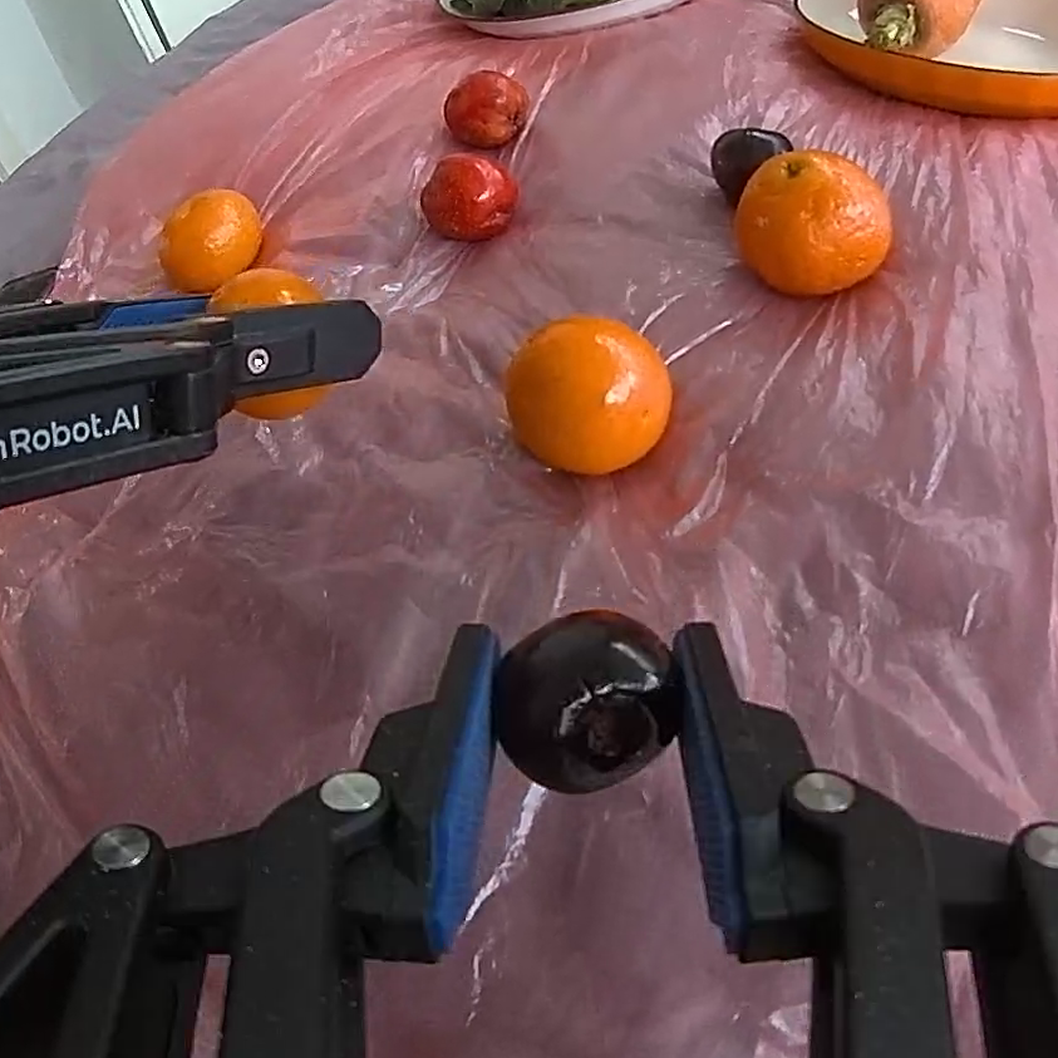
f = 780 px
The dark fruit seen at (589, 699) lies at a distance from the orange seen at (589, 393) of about 9 cm.
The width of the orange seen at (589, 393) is 4 cm.
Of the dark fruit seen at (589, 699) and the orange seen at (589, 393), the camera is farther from the orange.
